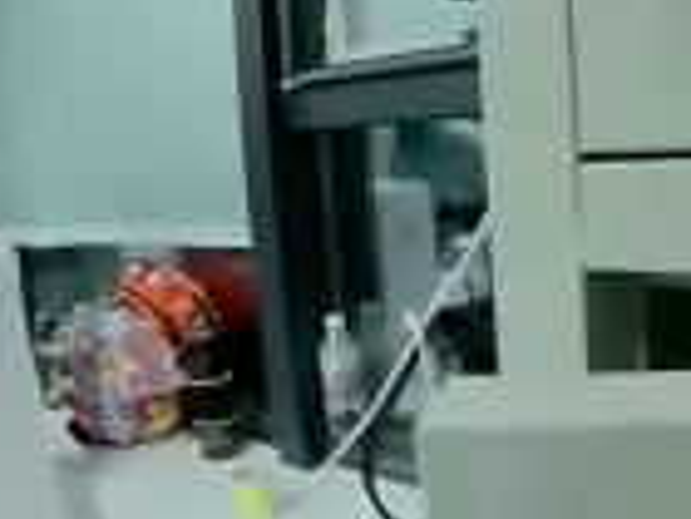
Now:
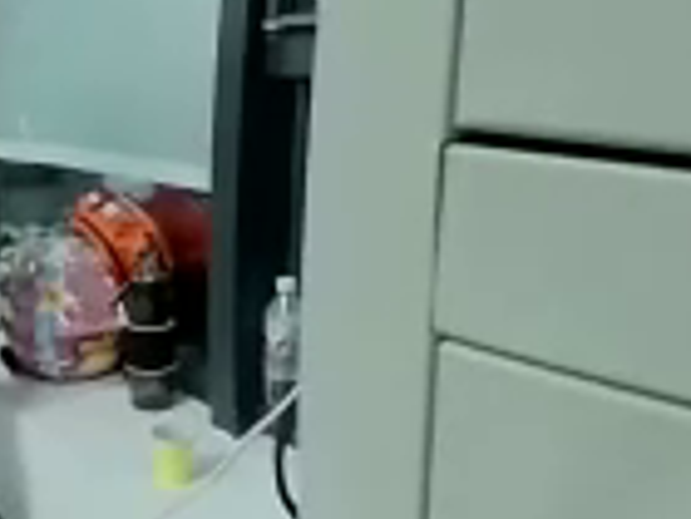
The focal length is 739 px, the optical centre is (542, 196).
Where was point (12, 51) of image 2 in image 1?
[30, 141]
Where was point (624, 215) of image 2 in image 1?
[682, 187]
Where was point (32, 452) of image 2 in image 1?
[113, 516]
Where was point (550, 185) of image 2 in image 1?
[640, 178]
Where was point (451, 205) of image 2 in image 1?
[587, 214]
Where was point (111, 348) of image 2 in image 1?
[174, 406]
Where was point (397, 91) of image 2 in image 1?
[541, 132]
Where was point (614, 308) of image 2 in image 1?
[684, 235]
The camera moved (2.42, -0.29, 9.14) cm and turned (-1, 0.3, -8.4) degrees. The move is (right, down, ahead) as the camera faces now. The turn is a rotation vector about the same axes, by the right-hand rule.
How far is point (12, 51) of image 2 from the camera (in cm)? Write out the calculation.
In image 1: (30, 141)
Lens distortion: too large to triangulate
Depth ~ 180.2 cm
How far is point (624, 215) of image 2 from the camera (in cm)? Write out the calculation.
In image 1: (682, 187)
Lens distortion: small
Corrected for the turn = (682, 187) rotated by (1, -0.3, 8.4) degrees = (679, 194)
Parallax in x = 679 - 624 = 55 px
Pixels from centre = 679 - 542 = 137 px
Depth = (focal length * move right - pixels from centre * move ahead) / parallax = (739 * 2.42 - 137 * 9.14) / 55 = (1788.38 - 1252.18) / 55 = 536.2 / 55 = 9.7 cm
